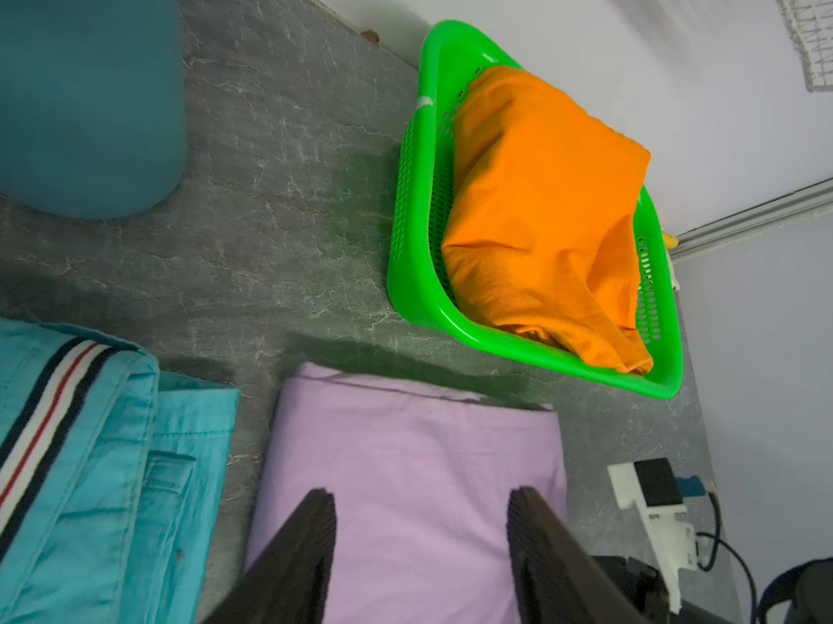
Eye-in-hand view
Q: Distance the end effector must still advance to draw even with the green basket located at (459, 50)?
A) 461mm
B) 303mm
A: B) 303mm
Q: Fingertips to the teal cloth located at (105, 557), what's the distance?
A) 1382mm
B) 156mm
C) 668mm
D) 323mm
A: B) 156mm
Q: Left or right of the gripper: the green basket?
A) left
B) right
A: B) right
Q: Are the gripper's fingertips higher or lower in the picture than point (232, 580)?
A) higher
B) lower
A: A) higher
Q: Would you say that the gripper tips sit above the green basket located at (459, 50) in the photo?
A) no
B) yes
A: A) no
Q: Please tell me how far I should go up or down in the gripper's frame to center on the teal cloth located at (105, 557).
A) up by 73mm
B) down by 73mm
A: B) down by 73mm
